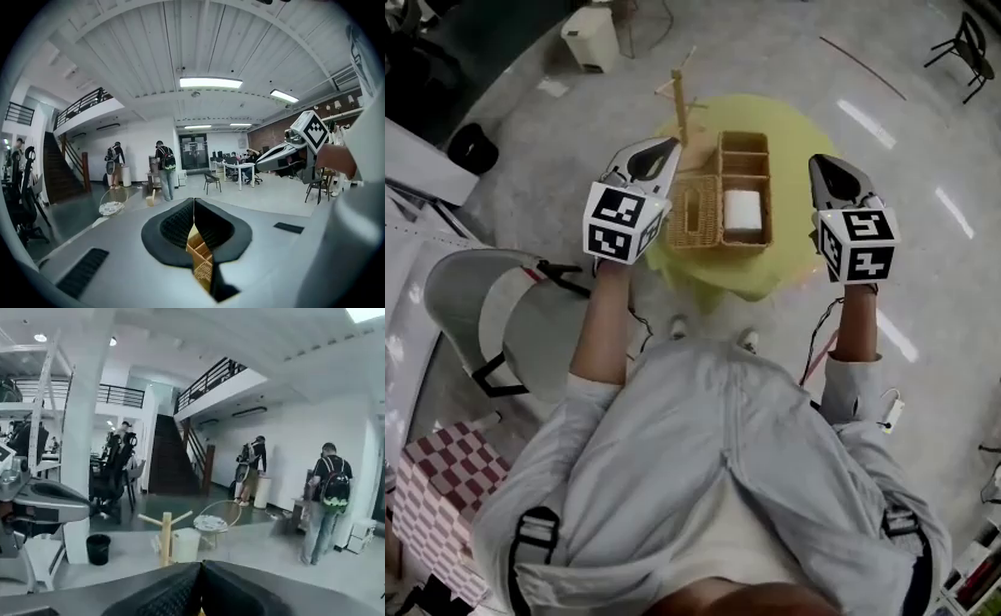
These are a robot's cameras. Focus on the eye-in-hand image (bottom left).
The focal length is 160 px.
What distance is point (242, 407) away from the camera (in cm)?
440.2

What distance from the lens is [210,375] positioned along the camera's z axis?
482.9 cm

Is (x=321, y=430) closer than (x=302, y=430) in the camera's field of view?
Yes

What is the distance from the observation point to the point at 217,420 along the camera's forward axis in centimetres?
570.1

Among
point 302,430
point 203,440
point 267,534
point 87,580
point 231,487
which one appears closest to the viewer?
point 87,580

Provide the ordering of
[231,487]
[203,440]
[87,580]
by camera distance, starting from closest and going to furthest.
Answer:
[87,580]
[231,487]
[203,440]

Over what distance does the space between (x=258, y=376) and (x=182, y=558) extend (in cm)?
301.2

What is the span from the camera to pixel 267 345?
75.22 inches

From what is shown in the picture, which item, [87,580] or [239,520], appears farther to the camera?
[239,520]

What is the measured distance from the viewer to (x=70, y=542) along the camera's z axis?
1.337 meters

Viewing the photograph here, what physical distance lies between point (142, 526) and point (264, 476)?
2.756 meters

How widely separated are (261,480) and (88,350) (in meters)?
3.560

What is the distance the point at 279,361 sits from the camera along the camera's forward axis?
7.144ft

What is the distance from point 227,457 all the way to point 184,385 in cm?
462.1

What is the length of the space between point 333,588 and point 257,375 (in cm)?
335.3

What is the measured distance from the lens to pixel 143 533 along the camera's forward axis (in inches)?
69.89

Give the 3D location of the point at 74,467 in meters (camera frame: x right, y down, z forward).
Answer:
(-1.092, 0.028, 1.344)

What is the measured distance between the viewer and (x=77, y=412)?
132.1 centimetres

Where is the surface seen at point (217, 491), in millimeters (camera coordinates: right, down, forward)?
(703, 844, 4627)

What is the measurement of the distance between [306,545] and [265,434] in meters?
2.926

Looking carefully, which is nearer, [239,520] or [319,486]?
[319,486]

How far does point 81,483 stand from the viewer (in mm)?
1387

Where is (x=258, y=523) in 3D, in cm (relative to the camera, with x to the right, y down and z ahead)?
(110.3, 101.5, 244.5)
